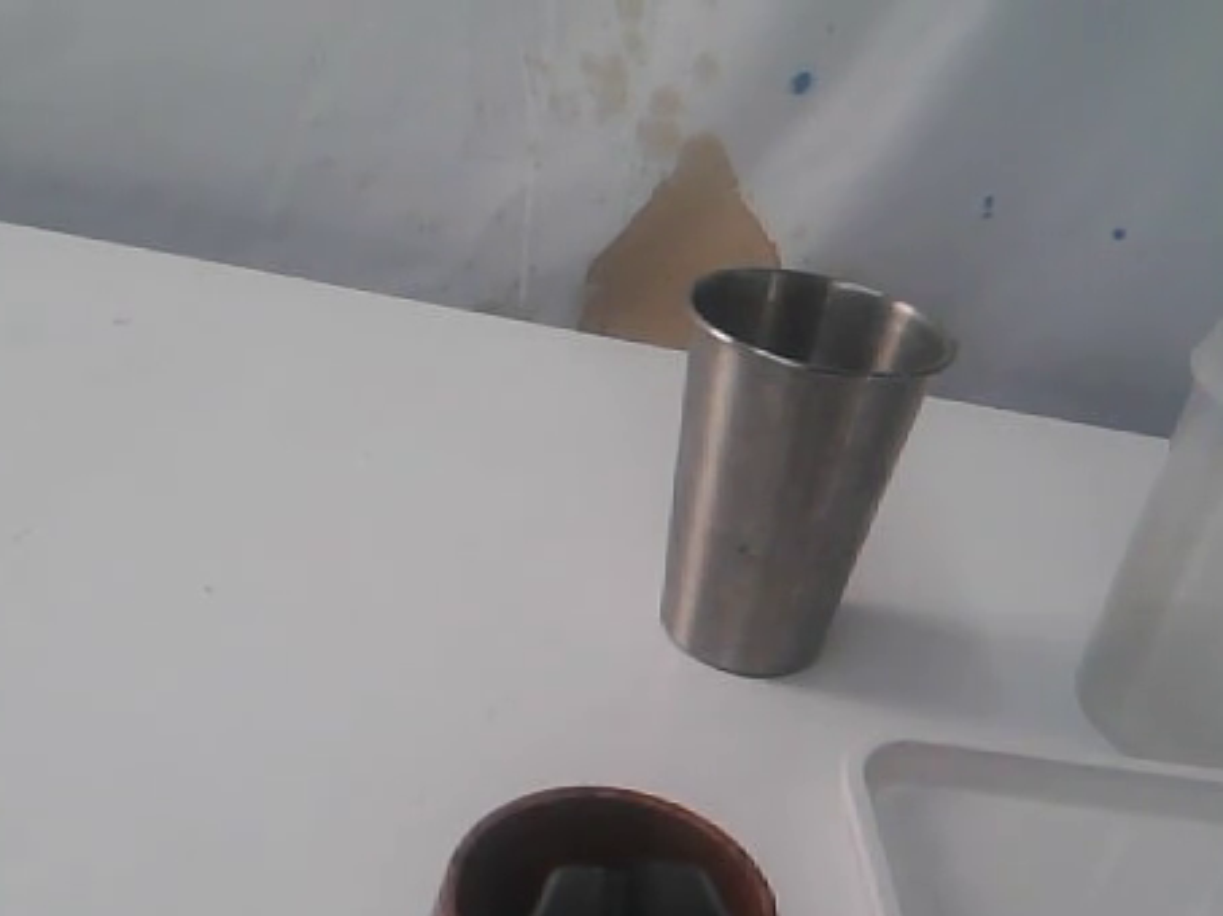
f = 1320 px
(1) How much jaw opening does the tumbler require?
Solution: 70mm
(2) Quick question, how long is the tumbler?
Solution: 141mm
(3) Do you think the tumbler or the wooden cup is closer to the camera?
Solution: the wooden cup
